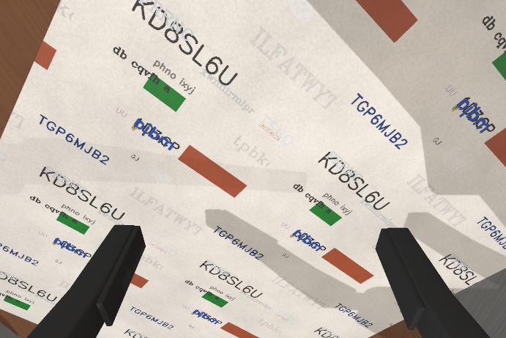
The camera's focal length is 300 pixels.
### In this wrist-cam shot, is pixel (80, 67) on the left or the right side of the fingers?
Left

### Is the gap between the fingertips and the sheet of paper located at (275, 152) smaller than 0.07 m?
Yep

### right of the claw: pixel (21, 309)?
Nope

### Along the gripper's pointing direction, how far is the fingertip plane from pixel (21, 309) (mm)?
Around 29 mm

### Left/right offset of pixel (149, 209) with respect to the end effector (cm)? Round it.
Left by 5 cm

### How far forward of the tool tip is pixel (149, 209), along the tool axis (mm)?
Around 29 mm

